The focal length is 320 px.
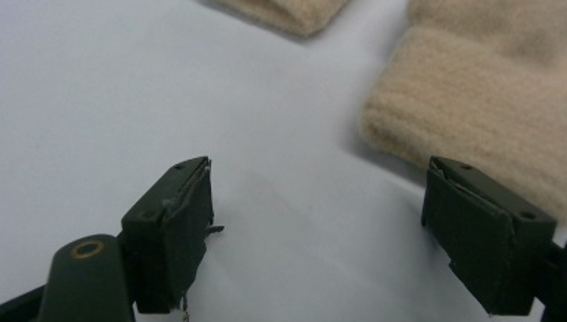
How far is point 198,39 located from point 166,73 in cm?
2.4

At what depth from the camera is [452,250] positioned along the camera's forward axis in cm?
7.7

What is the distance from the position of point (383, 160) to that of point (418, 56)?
0.039m

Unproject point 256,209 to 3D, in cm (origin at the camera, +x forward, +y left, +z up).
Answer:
(11.0, 0.9, -1.6)

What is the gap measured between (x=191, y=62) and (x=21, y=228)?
89 mm

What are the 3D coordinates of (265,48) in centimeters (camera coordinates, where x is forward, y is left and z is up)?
(14.8, 0.8, 5.2)

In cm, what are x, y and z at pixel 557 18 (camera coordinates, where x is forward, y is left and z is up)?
(11.9, -10.5, 5.5)

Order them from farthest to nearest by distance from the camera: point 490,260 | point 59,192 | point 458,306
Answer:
point 59,192 > point 458,306 > point 490,260

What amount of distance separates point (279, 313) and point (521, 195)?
0.081 meters

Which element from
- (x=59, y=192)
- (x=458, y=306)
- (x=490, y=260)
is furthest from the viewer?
(x=59, y=192)

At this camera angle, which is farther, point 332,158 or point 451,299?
point 332,158

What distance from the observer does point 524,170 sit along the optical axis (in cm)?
9.5

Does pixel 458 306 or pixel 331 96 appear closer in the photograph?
pixel 458 306

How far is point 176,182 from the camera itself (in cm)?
7.7

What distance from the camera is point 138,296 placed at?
66mm

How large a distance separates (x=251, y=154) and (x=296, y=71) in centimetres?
4.5

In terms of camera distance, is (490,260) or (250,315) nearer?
(490,260)

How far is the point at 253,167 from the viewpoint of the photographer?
11.8 centimetres

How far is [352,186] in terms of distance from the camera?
113 millimetres

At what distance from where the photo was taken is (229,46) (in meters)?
0.149

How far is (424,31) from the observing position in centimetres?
11.7

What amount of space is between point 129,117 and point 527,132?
0.471 feet

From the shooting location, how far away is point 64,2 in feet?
0.555
